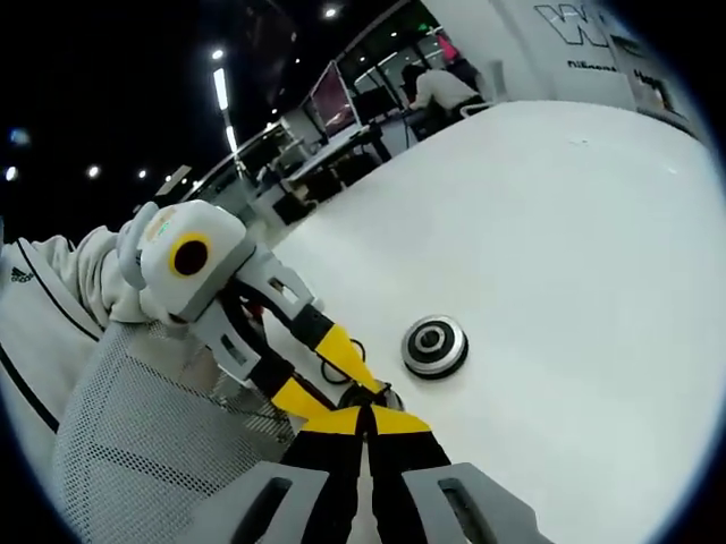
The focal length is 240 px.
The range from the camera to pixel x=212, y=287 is 5.4 inches.
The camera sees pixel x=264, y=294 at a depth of 5.9 inches.
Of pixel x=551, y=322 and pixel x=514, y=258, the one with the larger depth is pixel x=514, y=258.
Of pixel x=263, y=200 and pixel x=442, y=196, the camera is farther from pixel x=263, y=200.
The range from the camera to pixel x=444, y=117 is 62.4 inches.
